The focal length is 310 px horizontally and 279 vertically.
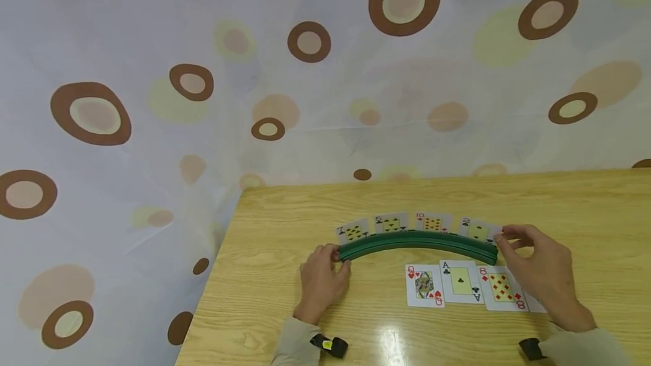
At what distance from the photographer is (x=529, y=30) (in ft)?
1.51

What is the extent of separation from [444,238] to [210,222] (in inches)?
19.90

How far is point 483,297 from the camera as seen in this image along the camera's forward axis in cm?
52.9

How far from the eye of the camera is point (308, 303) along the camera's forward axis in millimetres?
513

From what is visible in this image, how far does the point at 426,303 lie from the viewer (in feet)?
1.78

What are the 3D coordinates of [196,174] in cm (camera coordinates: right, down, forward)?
(-27.3, -1.9, 65.2)

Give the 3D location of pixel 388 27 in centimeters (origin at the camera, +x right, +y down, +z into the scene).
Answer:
(9.8, -26.7, 48.1)

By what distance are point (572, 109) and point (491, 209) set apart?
248 mm

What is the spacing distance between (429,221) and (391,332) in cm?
22.1

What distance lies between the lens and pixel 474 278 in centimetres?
55.5

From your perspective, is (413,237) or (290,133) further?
(290,133)

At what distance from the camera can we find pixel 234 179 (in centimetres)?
74.6

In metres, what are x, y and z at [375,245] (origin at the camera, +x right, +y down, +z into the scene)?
(0.100, 0.137, 0.610)

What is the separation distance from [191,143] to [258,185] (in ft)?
0.83

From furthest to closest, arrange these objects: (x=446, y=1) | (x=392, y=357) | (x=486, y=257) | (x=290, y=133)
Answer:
1. (x=290, y=133)
2. (x=486, y=257)
3. (x=392, y=357)
4. (x=446, y=1)

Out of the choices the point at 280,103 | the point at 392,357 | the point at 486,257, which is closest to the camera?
the point at 392,357

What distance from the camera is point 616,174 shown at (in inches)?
25.47

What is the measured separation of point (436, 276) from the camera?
1.877 feet

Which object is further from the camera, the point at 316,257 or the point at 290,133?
the point at 290,133

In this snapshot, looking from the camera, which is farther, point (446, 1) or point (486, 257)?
point (486, 257)

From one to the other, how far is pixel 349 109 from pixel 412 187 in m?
0.26

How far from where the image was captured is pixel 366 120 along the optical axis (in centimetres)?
63.5

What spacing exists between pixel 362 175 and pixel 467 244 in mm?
295
